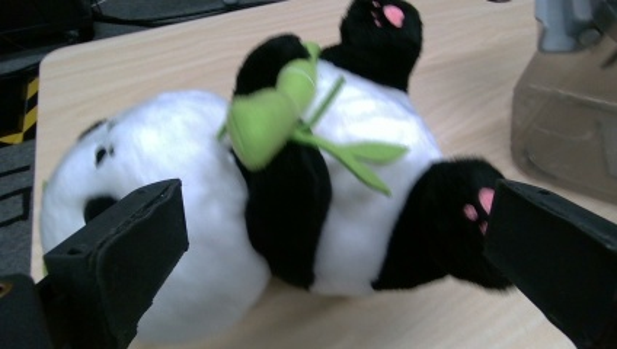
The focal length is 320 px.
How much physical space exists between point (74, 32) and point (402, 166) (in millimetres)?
1726

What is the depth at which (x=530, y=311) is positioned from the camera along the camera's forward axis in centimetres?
20.2

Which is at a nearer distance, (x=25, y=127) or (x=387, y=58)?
(x=387, y=58)

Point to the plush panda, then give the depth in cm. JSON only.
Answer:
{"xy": [291, 189], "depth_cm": 12.4}

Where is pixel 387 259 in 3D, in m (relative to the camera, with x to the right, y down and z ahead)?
(0.036, 0.038, 0.143)

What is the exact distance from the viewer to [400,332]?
19.4 centimetres

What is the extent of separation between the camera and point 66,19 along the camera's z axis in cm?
130.5

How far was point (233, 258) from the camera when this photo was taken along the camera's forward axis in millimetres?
134

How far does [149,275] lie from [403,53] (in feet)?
0.505

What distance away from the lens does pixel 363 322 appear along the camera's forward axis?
0.645ft

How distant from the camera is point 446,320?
0.650ft

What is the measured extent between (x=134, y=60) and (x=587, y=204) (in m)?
0.434

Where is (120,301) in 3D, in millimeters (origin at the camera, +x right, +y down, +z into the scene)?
(-37, 25, 62)

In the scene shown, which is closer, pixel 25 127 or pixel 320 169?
pixel 320 169

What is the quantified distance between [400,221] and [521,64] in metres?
0.310

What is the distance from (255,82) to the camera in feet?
0.560

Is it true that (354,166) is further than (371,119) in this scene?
No

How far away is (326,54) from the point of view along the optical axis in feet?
0.589
